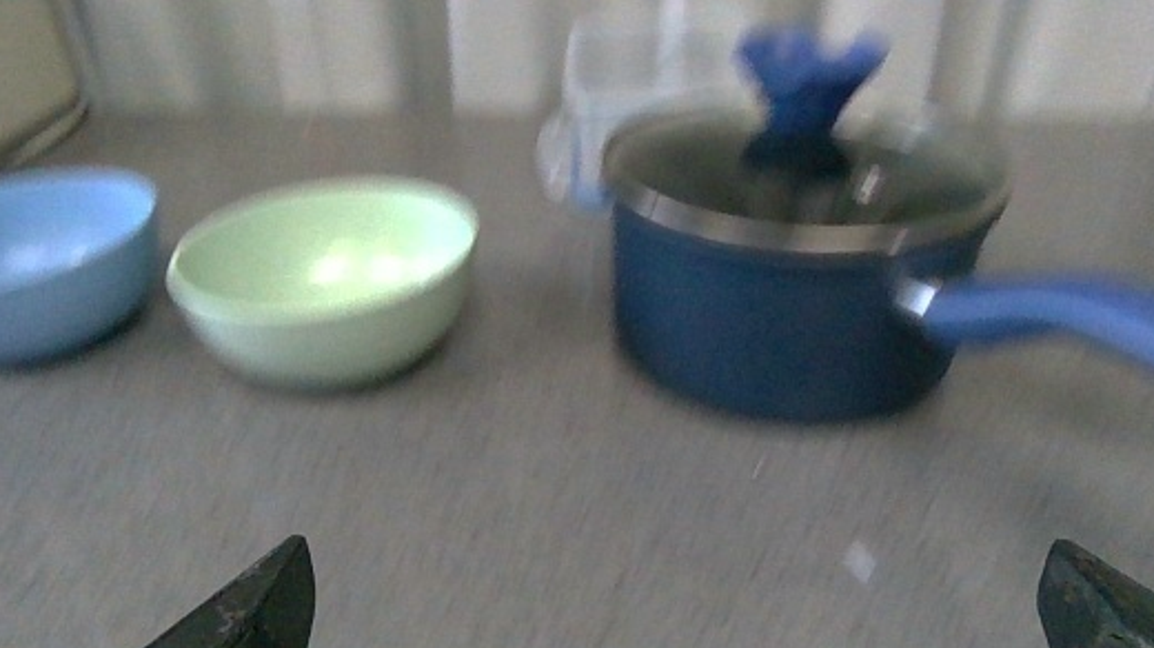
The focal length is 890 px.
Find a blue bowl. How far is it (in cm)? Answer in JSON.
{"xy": [41, 280], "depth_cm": 38.9}
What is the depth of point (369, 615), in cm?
27.7
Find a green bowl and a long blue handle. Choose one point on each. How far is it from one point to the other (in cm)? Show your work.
Green bowl: pixel (331, 280), depth ≈ 45.1 cm
Long blue handle: pixel (1081, 314), depth ≈ 26.9 cm
Gap in the image plane ≈ 28.3 cm
Depth gap = 45.1 - 26.9 = 18.2 cm
Distance = sqrt(gap in the image plane^2 + depth gap^2) = sqrt(28.3^2 + 18.2^2) = 33.6 cm
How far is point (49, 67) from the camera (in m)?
0.69
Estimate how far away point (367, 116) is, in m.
0.65
